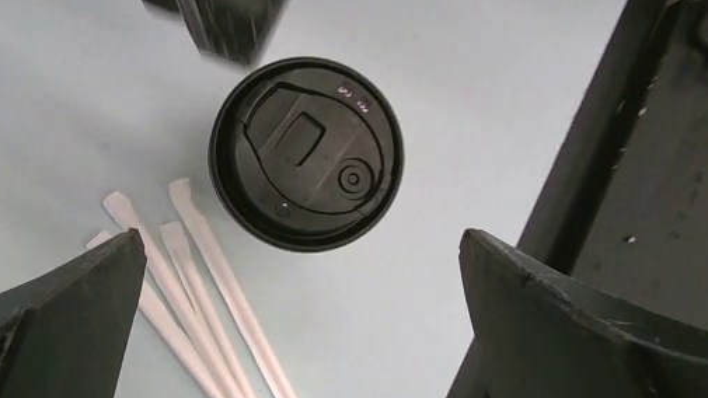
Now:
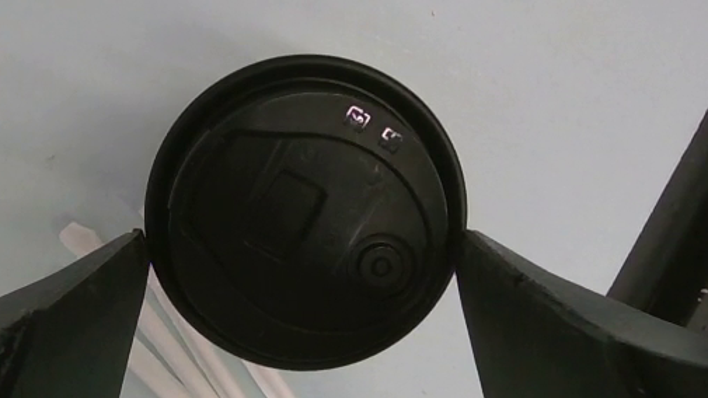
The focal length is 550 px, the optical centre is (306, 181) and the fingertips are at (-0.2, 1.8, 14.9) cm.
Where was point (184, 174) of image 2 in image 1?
[248, 102]
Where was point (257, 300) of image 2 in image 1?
[278, 191]
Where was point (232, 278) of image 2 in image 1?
[263, 175]
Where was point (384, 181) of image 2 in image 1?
[359, 127]
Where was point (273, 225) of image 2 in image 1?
[291, 145]
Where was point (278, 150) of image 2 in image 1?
[301, 99]
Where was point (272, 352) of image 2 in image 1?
[286, 229]
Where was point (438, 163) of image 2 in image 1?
[389, 121]
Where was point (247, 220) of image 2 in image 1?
[275, 141]
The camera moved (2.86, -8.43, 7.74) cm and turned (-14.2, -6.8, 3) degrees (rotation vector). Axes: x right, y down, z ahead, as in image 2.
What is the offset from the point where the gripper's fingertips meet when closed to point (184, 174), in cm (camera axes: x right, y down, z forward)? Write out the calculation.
Match in image 1: (248, 102)
Lens distortion: small
With the camera's turn undone = (248, 102) rotated by (14.2, 6.8, -3) degrees = (304, -43)
Disparity in y = -43 − 174 = -217 px
Pixels from centre = -43 − 181 = -224 px
Depth = (focal length × move down − pixels from centre × move ahead) ÷ disparity = (550 × (-8.43) − (-224) × 7.74) ÷ (-217) = (-4636.5 − (-1733.76)) ÷ (-217) = -2902.74 ÷ (-217) = 13.4 cm
Right of the camera = (x − centre x) × depth ÷ focal length = (184 − 306) × 13.4 ÷ 550 = -3.0 cm
Down from the camera = (y − centre y) × depth ÷ focal length = (174 − 181) × 13.4 ÷ 550 = -0.2 cm
Offset = (right, down, depth) − fingertips = (-3.0, -0.2, 13.4) − (-0.2, 1.8, 14.9) = (-2.8, -2.0, -1.5) cm
Between the fingers? no
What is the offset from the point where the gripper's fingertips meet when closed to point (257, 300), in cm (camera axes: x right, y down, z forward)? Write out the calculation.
Match in image 1: (278, 191)
Lens distortion: small
With the camera's turn undone = (278, 191) rotated by (14.2, 6.8, -3) degrees = (341, 52)
Disparity in y = 52 − 300 = -248 px
Pixels from centre = 52 − 181 = -129 px
Depth = (focal length × move down − pixels from centre × move ahead) ÷ disparity = (550 × (-8.43) − (-129) × 7.74) ÷ (-248) = (-4636.5 − (-998.46)) ÷ (-248) = -3638.04 ÷ (-248) = 14.7 cm
Right of the camera = (x − centre x) × depth ÷ focal length = (257 − 306) × 14.7 ÷ 550 = -1.3 cm
Down from the camera = (y − centre y) × depth ÷ focal length = (300 − 181) × 14.7 ÷ 550 = 3.2 cm
Offset = (right, down, depth) − fingertips = (-1.3, 3.2, 14.7) − (-0.2, 1.8, 14.9) = (-1.1, 1.4, -0.2) cm
Between the fingers? yes
